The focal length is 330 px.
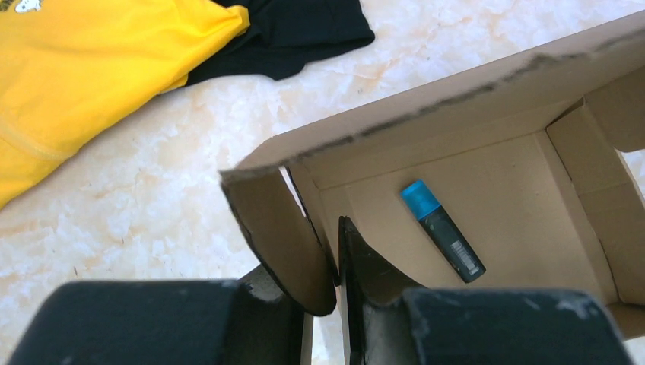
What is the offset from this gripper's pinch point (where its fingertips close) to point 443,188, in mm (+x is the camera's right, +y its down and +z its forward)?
(119, -14, 187)

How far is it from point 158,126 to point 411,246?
306mm

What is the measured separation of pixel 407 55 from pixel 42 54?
0.382m

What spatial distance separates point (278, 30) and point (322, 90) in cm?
8.9

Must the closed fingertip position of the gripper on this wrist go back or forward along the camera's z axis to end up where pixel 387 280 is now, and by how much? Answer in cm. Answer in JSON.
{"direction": "back", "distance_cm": 7.0}

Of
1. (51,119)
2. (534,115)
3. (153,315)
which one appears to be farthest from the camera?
(51,119)

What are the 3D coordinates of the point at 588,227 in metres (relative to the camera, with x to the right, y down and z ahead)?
(0.259, 0.045, 0.323)

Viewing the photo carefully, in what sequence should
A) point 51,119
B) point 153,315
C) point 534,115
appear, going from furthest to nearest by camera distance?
point 51,119 → point 534,115 → point 153,315

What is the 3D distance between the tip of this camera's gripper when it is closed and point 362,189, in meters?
0.194

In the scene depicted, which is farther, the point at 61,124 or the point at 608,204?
the point at 61,124

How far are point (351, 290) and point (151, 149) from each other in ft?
1.141

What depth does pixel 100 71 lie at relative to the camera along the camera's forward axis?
32.9 centimetres

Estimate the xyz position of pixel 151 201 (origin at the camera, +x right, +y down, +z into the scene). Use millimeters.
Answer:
(-189, 21, 350)

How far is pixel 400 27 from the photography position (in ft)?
1.252

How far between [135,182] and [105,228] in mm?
57

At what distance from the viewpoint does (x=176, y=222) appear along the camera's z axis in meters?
0.344

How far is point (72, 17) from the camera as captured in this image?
1.135 feet

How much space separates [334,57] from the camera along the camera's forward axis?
0.376m

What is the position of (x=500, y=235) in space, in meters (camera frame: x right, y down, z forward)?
(0.172, 0.053, 0.326)

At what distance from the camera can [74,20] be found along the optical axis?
13.60 inches

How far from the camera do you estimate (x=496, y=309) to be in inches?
1.27

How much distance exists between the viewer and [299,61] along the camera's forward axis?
0.370 m

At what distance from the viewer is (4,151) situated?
12.53 inches

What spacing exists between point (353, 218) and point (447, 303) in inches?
11.91

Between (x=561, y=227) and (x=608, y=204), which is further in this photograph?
(x=561, y=227)

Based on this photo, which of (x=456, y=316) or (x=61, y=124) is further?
(x=61, y=124)

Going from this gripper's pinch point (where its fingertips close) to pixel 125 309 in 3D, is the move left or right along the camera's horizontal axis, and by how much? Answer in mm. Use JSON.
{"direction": "left", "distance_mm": 20}
